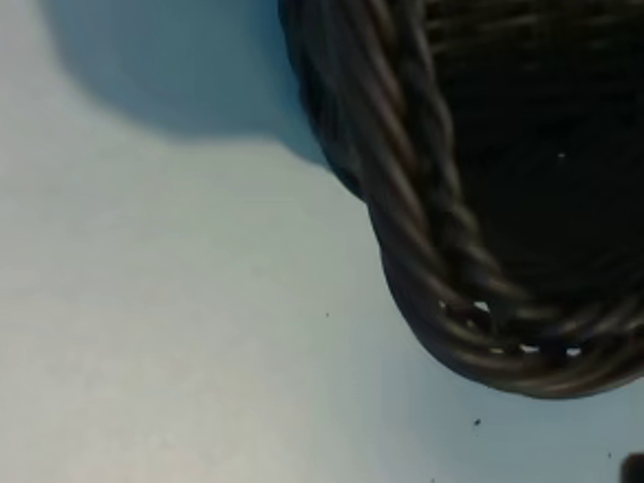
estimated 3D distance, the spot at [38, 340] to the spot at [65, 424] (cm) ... 2
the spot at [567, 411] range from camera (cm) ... 30
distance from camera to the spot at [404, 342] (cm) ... 29
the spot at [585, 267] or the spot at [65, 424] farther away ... spot at [65, 424]
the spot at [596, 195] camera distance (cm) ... 25
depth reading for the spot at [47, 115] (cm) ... 24
